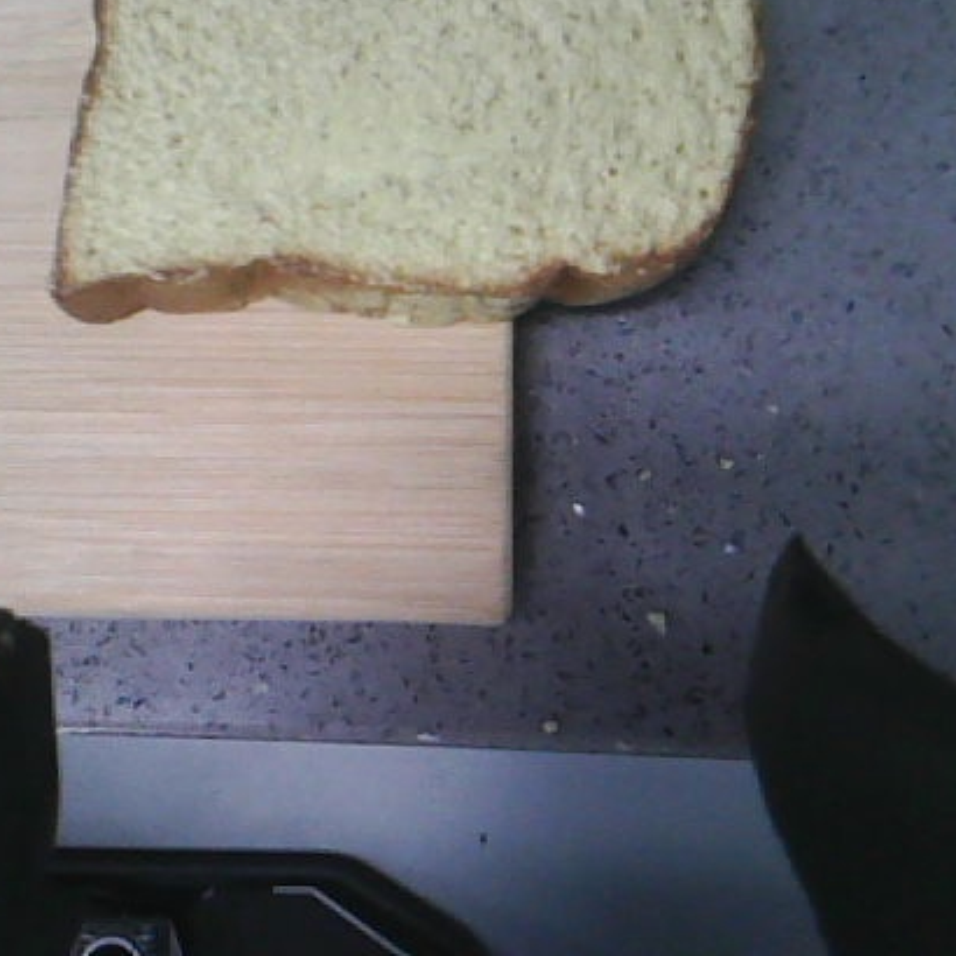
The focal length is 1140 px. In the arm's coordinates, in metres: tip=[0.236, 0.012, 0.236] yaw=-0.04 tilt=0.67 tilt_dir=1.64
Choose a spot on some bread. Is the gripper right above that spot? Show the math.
Bread: pixel (413, 80)
Spot straight below the gripper: (453, 706)
Error right in the picture ≈ -0.003 m
Error up in the picture ≈ 0.125 m
Picture right, in the arm's axes = (cos(yaw), sin(yaw)) = (cos(-0.04), sin(-0.04)) = (0.999, -0.040)
Picture up, in the arm's axes = (-sin(yaw), cos(yaw)) = (0.040, 0.999)
Move = error right × picture right + error up × picture up = -0.003 × (0.999, -0.040) + 0.125 × (0.040, 0.999) = (0.002, 0.125) m
Target = tip + move = (0.236, 0.012) + (0.002, 0.125) = (0.238, 0.137) m
Distance to move = √(0.002² + 0.125²) = 0.125 m
Lined up (within 0.02 m)? 0.125 ≥ 0.02, so no
